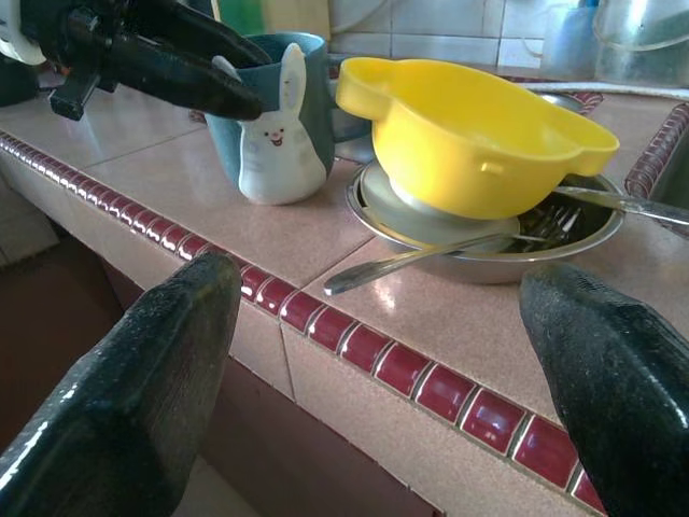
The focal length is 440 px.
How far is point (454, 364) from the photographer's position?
0.565 ft

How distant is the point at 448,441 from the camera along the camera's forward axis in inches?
6.34

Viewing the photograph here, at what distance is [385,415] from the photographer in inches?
7.19

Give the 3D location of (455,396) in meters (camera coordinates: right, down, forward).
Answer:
(0.041, 0.054, 0.162)

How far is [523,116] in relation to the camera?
250 mm

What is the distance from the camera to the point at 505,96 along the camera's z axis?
255 mm

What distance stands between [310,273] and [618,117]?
35.6cm

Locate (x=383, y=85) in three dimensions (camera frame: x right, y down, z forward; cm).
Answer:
(2.1, -9.0, 23.7)

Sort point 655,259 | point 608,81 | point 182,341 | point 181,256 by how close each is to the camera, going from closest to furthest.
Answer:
point 182,341 → point 655,259 → point 181,256 → point 608,81

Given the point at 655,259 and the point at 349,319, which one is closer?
the point at 349,319

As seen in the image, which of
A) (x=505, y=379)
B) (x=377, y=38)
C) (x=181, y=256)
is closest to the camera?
(x=505, y=379)

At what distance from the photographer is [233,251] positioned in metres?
0.254

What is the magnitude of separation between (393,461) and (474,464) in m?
0.053

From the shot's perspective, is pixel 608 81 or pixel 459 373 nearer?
pixel 459 373

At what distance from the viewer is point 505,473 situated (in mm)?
147

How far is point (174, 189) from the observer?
334 millimetres

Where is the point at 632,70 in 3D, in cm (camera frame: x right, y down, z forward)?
(29.3, -18.5, 44.5)

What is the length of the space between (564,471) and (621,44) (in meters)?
0.465

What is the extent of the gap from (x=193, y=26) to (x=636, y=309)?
0.794 ft

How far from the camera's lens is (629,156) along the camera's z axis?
33.6cm

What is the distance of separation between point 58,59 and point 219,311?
0.181m

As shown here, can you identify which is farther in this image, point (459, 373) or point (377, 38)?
point (377, 38)

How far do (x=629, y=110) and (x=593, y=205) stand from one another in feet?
0.891
